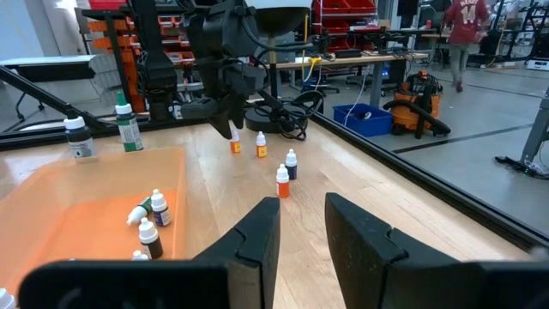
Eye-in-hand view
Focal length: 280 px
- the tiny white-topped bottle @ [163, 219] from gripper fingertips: 287 millimetres
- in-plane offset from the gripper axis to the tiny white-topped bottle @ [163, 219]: left 152 millimetres / down 140 millimetres
